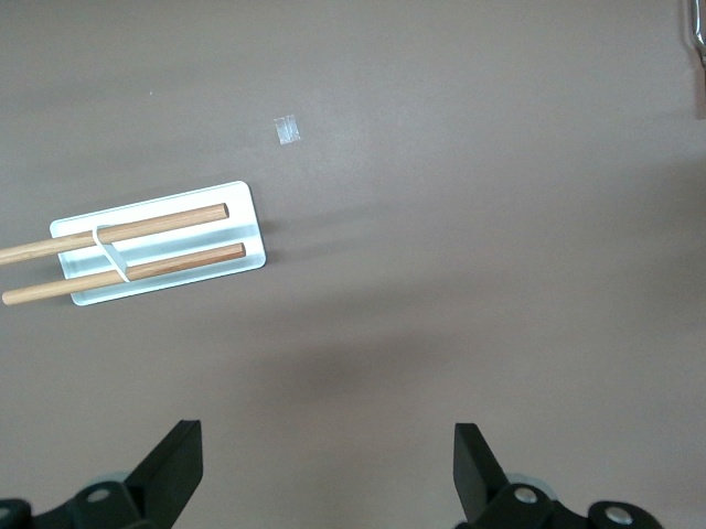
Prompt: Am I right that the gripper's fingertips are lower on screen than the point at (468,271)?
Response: Yep.

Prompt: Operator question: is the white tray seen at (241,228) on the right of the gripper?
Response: Nope

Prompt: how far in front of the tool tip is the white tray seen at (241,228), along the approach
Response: About 0.358 metres along the axis.

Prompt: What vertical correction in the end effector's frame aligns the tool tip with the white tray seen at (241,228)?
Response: Move 0.080 metres up.

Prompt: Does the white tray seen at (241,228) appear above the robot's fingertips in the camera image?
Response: Yep.

